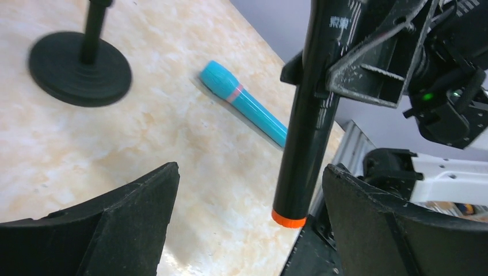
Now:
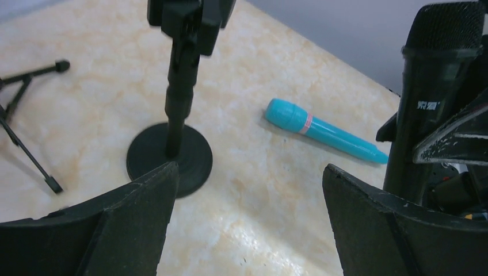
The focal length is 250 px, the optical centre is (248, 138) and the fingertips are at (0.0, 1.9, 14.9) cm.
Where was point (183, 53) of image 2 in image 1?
out of view
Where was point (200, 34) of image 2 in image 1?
out of view
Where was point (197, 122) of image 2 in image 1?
[128, 54]
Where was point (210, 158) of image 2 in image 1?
[128, 85]
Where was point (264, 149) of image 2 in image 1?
[188, 102]
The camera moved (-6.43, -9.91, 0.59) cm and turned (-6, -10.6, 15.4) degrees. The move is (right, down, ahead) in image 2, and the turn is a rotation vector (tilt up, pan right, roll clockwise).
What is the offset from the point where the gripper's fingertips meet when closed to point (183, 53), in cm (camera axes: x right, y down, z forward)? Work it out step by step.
Same point in image 1: out of view, so can't triangulate
Depth by eye ≈ 17.6 cm
Right of the camera = (x − centre x) × depth / focal length = (183 − 248) × 17.6 / 250 = -4.6 cm
Down from the camera = (y − centre y) × depth / focal length = (53 − 138) × 17.6 / 250 = -6.0 cm
Offset = (right, down, depth) − fingertips = (-4.6, -6.0, 17.6) − (0.0, 1.9, 14.9) = (-4.6, -7.9, 2.7) cm
Between the fingers? no
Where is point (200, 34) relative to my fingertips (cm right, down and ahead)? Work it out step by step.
Same point in image 1: out of view, so can't triangulate
Depth by eye ≈ 15.9 cm
Right of the camera = (x − centre x) × depth / focal length = (200 − 248) × 15.9 / 250 = -3.1 cm
Down from the camera = (y − centre y) × depth / focal length = (34 − 138) × 15.9 / 250 = -6.6 cm
Offset = (right, down, depth) − fingertips = (-3.1, -6.6, 15.9) − (0.0, 1.9, 14.9) = (-3.1, -8.5, 1.0) cm
Between the fingers? no
